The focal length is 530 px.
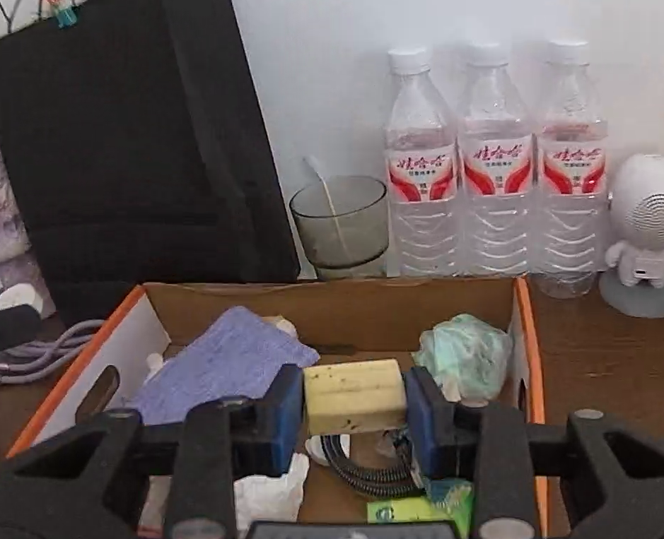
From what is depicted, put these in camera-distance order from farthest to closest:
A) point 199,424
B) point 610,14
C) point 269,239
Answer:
1. point 269,239
2. point 610,14
3. point 199,424

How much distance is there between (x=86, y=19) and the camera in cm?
34.8

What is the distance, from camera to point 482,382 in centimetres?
32.4

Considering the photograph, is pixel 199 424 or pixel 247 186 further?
pixel 247 186

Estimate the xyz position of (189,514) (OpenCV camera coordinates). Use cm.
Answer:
(-1.9, 3.2, 6.1)

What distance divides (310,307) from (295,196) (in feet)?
0.365

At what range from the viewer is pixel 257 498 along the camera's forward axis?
11.23 inches

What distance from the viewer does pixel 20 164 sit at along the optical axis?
1.439 feet

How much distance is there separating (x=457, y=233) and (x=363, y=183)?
0.099 metres

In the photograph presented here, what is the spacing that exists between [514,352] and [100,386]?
0.317 m

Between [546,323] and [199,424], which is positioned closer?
[199,424]

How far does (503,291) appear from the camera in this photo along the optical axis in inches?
14.57

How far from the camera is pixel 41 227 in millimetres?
473

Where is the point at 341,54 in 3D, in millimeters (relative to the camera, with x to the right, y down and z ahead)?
(7, -182, 420)

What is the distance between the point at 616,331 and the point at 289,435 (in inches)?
14.83

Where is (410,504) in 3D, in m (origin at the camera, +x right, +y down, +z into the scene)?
(0.044, 0.135, 0.280)

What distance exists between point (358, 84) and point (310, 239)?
0.139 metres

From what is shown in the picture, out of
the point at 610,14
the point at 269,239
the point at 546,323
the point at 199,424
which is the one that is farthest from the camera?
the point at 269,239

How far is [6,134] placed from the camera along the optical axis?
425 millimetres

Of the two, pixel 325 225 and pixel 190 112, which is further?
pixel 325 225

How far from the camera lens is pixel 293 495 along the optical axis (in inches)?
11.58

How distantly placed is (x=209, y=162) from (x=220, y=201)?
0.107 feet

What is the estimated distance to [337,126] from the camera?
1.505ft
